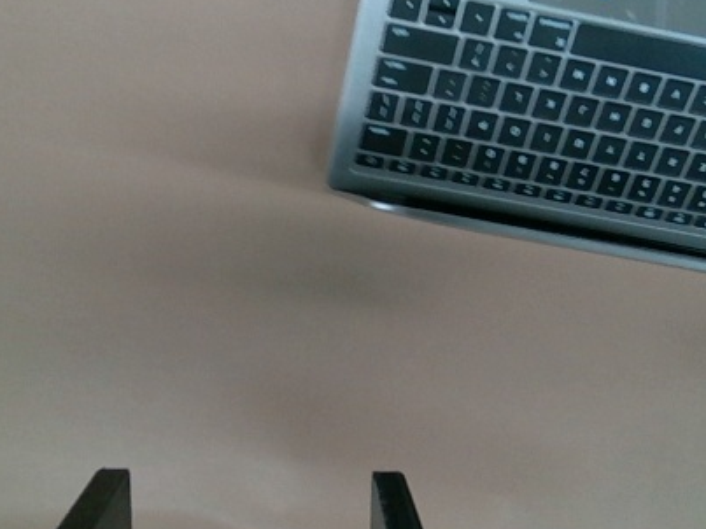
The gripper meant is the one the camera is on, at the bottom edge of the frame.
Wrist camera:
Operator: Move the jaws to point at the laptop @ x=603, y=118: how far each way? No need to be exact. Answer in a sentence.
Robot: The planar move that aligns the end effector with the laptop @ x=603, y=118 is 7 inches right and 5 inches up.
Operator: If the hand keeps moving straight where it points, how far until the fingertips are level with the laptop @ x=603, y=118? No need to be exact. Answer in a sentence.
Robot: Along the gripper's pointing direction, the laptop @ x=603, y=118 lies ahead of the fingertips by 9 inches.
